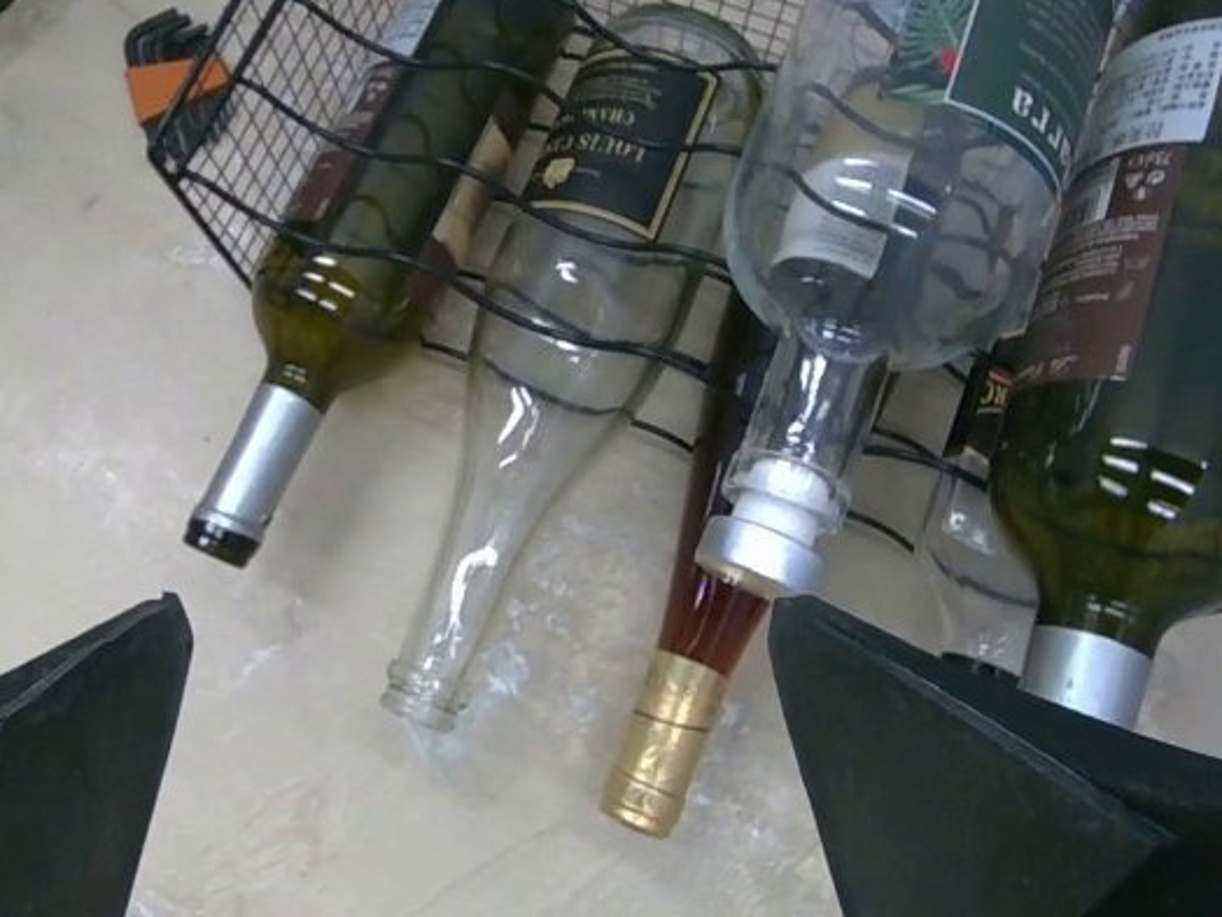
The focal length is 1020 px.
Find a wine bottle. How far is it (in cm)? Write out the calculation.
Position in the image: (630, 171)
Opposite edges: (405, 717), (705, 16)
Apparent span = sqrt((705 - 405)^2 + (717 - 16)^2) = 762 px
Physical span: about 29.9 cm
Distance from the camera = focal length * physical span / apparent span = 1020 * 29.9 / 762 = 40.0 cm
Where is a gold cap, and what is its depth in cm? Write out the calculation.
Position in the image: (684, 684)
Opposite edges: (632, 827), (693, 660)
Apparent span = sqrt((693 - 632)^2 + (827 - 660)^2) = 178 px
Physical span: about 6.2 cm
Distance from the camera = focal length * physical span / apparent span = 1020 * 6.2 / 178 = 35.5 cm
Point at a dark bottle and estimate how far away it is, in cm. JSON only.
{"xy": [712, 614], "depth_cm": 37.3}
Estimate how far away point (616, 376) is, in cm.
38.4
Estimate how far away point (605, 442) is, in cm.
39.1
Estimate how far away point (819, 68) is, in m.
0.292
